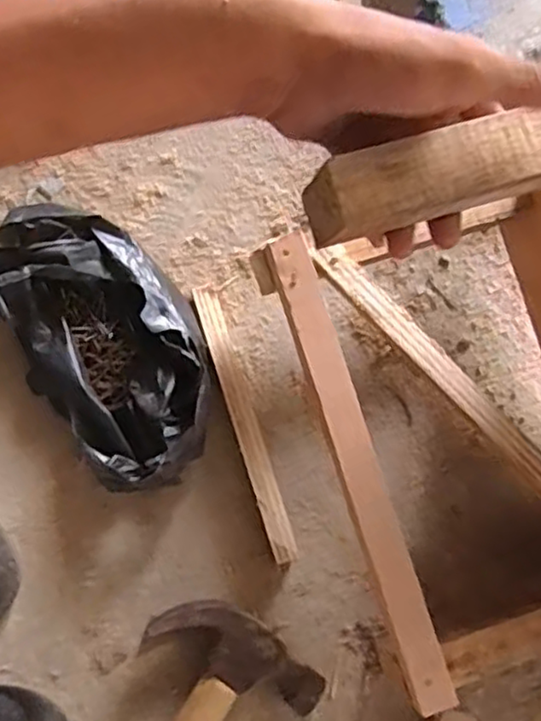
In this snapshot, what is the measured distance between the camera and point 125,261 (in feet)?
1.675

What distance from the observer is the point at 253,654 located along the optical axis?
48.3cm

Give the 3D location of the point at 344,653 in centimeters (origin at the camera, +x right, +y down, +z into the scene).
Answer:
(5.2, 21.8, 51.9)

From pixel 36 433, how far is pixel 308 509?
224 mm

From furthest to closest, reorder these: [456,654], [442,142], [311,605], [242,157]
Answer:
[242,157] → [311,605] → [456,654] → [442,142]

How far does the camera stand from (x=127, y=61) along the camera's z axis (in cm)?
27.0

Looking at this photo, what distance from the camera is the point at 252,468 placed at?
0.518m

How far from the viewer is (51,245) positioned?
19.01 inches

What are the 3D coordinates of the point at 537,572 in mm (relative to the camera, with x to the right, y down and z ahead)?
(193, 156, 530)

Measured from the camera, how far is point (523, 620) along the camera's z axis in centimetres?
48.5

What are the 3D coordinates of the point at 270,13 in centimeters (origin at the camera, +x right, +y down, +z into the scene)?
(-0.1, -14.0, 26.5)

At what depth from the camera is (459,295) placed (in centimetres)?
58.5

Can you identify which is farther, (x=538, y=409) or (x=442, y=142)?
(x=538, y=409)

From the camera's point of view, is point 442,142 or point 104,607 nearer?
point 442,142

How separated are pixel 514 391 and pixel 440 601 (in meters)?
0.176

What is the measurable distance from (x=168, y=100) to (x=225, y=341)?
0.262 m

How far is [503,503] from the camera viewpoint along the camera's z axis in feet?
1.796

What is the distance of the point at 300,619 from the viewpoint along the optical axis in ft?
1.711

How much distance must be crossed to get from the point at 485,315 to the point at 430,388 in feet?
0.268

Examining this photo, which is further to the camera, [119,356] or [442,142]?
[119,356]

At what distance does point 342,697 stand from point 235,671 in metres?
0.088

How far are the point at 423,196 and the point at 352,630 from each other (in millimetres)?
351

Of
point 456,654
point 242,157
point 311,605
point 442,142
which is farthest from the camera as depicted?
point 242,157
